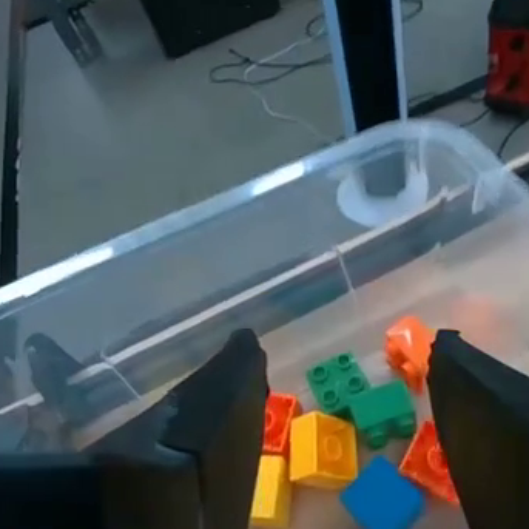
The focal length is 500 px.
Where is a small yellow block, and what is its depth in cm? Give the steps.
Pixel: (321, 432)
Edge pixels: (323, 414), (323, 488)
Size in the image = 488 − 414 = 74 px
Actual size ≈ 3.8 cm
Distance from the camera = focal length × actual size / size in the image = 500 × 3.8 / 74 = 25.7 cm
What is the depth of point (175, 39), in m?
2.303
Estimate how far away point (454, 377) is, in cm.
8.9
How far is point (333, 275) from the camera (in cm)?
32.1
